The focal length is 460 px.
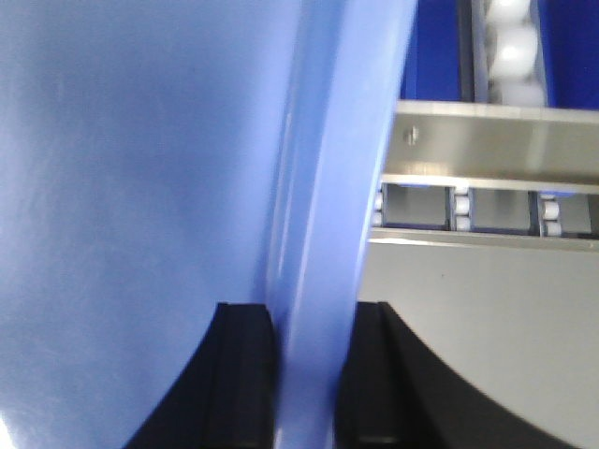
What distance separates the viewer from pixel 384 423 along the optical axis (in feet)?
0.243

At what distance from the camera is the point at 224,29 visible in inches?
6.87

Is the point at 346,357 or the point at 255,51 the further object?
the point at 255,51

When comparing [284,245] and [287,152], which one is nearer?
[284,245]

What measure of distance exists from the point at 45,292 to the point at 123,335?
0.034 metres

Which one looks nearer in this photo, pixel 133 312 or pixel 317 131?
pixel 317 131

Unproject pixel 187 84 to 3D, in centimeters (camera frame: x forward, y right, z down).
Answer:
(18.0, -4.3, -4.8)

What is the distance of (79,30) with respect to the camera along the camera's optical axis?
0.581ft

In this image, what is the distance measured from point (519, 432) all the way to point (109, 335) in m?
0.160

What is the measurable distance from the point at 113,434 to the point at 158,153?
0.113m

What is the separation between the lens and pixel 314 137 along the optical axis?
0.300 feet

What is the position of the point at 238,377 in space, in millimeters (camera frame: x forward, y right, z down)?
(82, -11, 30)

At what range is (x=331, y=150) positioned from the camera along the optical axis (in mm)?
87

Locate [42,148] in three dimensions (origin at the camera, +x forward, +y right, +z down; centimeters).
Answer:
(17.8, -9.7, -2.3)

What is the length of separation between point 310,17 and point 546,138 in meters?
0.163

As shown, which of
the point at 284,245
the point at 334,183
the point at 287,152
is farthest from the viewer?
the point at 287,152

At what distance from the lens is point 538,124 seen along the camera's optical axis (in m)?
0.244

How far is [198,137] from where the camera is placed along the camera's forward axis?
0.601 feet

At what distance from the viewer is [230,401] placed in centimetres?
7.6

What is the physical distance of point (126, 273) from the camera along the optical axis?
0.596 feet

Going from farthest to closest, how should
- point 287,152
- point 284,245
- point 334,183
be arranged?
1. point 287,152
2. point 284,245
3. point 334,183
